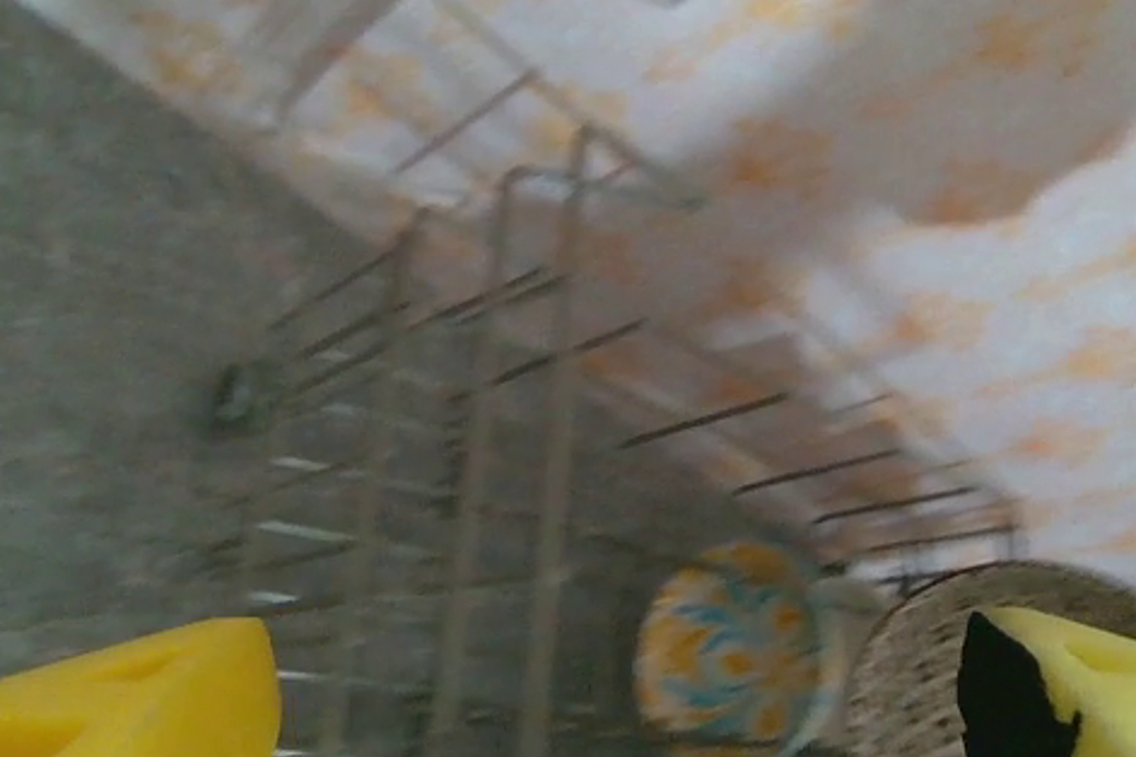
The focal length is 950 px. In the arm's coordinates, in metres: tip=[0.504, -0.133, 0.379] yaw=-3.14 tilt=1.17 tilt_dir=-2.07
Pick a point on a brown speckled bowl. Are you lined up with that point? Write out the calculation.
Brown speckled bowl: at (910, 719)
Spot straight below the gripper: left of the image
Error right in the image ≈ 0.266 m
Error up in the image ≈ 0.014 m
Image right, in the arm's axes = (cos(yaw), sin(yaw)) = (cos(-3.14), sin(-3.14)) = (-1.000, -0.002)
Image up, in the arm's axes = (-sin(yaw), cos(yaw)) = (0.002, -1.000)
Move = error right × image right + error up × image up = 0.266 × (-1.000, -0.002) + 0.014 × (0.002, -1.000) = (-0.266, -0.015) m
Goal = tip + move = (0.504, -0.133) + (-0.266, -0.015) = (0.238, -0.148) m
Distance to move = √((-0.266)² + (-0.015)²) = 0.266 m
Lined up (within 0.02 m)? 0.266 ≥ 0.02, so no
